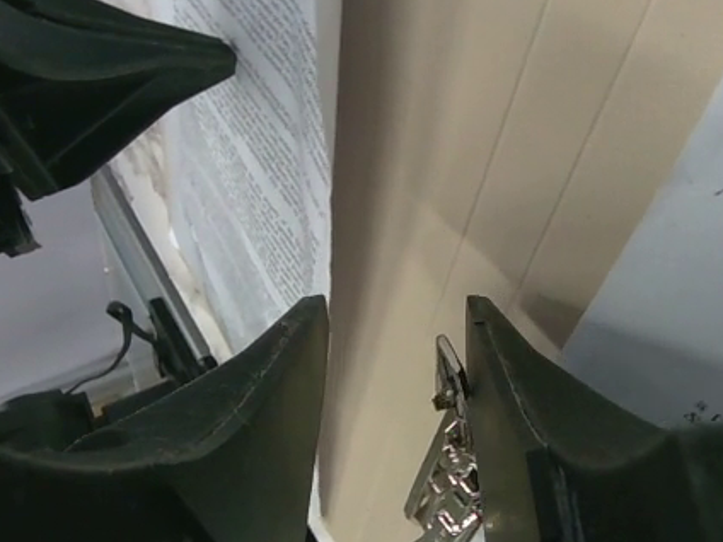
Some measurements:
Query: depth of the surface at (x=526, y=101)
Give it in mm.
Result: Approximately 132 mm.
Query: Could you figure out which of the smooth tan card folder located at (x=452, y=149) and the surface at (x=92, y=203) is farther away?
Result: The surface at (x=92, y=203), I'd say.
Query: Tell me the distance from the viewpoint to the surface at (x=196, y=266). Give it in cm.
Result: Roughly 41.5 cm.
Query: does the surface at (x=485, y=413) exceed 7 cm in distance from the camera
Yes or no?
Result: yes
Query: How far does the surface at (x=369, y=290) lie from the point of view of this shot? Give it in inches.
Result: Around 8.7 in.
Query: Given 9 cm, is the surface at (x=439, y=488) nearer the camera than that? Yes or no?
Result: no
